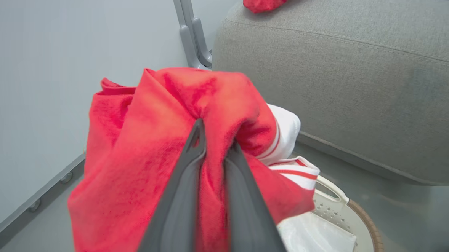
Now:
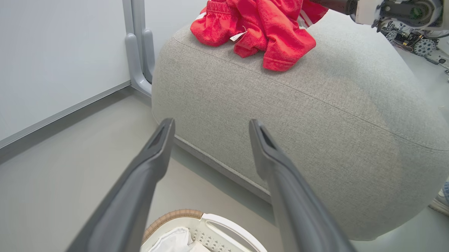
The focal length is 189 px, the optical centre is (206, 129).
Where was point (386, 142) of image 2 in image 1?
out of view
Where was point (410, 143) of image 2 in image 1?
out of view
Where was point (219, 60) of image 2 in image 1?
[274, 29]
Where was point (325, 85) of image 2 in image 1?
[391, 31]
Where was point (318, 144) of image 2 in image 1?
[389, 91]
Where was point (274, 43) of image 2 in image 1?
moved
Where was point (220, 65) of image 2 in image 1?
[276, 34]
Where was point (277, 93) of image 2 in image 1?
[339, 49]
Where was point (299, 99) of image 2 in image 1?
[363, 50]
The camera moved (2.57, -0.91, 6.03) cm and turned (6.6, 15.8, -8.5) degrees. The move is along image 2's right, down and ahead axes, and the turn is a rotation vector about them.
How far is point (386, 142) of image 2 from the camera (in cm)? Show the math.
In image 1: out of view, so can't triangulate
Depth ≈ 25.4 cm
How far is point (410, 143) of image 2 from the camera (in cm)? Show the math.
In image 1: out of view, so can't triangulate
Depth ≈ 24.6 cm
